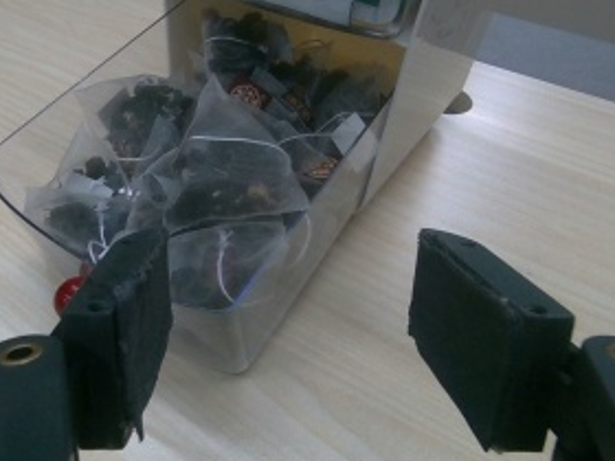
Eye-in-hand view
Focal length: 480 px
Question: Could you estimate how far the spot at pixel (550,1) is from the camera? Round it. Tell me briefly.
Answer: Approximately 62 inches.

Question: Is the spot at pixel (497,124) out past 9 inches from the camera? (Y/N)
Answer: Y.

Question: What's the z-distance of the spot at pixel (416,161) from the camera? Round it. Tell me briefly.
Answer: Depth: 12 inches.

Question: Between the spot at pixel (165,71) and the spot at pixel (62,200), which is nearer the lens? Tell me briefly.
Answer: It looks like the spot at pixel (62,200) is nearer.

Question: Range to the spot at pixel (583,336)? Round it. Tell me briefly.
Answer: About 9 inches.

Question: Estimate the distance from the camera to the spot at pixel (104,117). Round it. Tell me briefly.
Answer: Estimated at 8 inches.

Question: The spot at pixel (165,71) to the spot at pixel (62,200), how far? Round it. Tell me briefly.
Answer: I'd say 4 inches.

